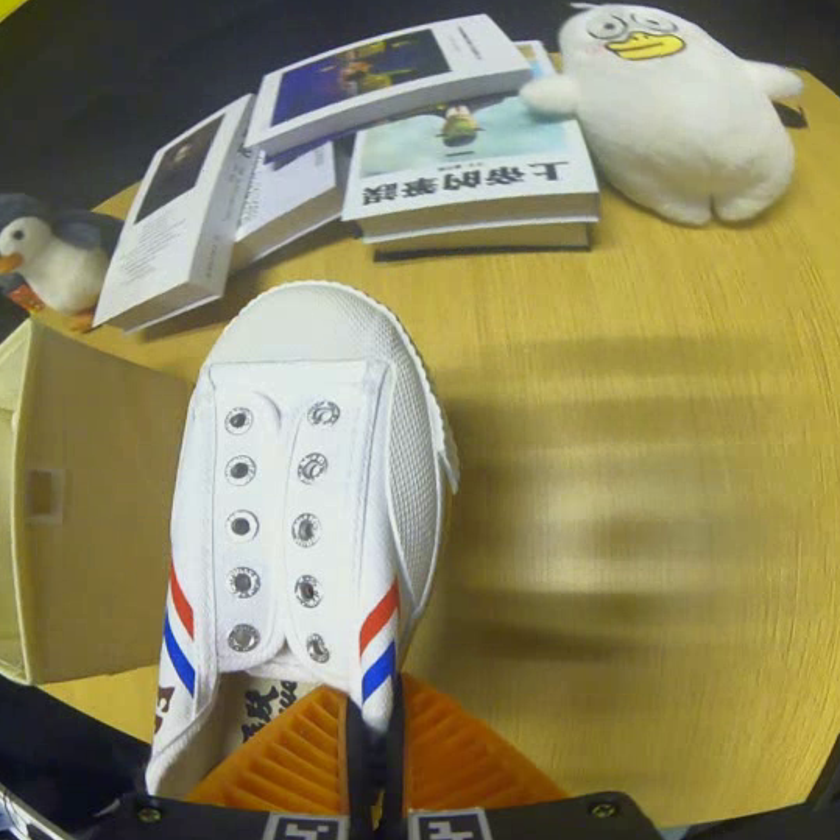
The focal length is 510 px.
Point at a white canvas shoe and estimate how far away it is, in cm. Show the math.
Position in the image: (317, 482)
Edge pixels: (172, 527), (434, 568)
Size in the image = √((434 − 172)² + (568 − 527)²) = 265 px
Real size ≈ 7.5 cm
Distance from the camera = focal length × real size ÷ size in the image = 510 × 7.5 ÷ 265 = 14.4 cm
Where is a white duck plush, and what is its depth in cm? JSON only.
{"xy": [663, 155], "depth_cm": 21.1}
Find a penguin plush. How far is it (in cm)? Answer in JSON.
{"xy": [45, 248], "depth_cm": 41.2}
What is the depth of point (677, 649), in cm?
25.5
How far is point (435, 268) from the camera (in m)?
0.36
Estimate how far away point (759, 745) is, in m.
0.21
